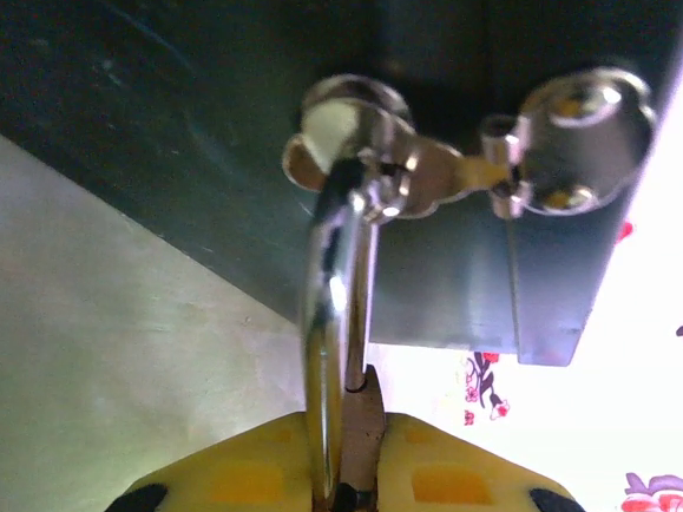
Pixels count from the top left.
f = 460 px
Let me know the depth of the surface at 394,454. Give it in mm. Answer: Approx. 73 millimetres.
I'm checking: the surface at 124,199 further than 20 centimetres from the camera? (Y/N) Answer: N.
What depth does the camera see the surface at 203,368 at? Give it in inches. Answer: Approx. 4.4 inches.
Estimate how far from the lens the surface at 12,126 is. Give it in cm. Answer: Approx. 6.7 centimetres.
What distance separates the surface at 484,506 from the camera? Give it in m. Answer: Approx. 0.059 metres.
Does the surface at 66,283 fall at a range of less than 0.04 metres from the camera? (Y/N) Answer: N.
